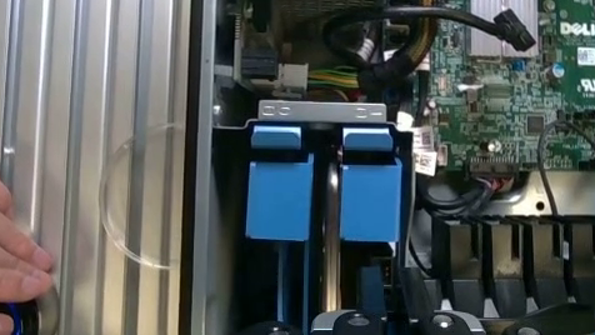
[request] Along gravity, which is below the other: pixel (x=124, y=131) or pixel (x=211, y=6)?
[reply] Pixel (x=124, y=131).
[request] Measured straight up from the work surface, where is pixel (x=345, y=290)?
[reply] 151 millimetres.
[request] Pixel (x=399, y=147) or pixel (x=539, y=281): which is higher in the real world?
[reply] Pixel (x=399, y=147).
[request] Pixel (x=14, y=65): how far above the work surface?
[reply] 0 millimetres.
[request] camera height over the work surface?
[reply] 329 millimetres.
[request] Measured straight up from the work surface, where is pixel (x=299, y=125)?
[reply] 158 millimetres.
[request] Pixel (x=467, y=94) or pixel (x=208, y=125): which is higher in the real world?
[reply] Pixel (x=208, y=125).
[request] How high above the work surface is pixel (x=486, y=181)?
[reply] 25 millimetres.
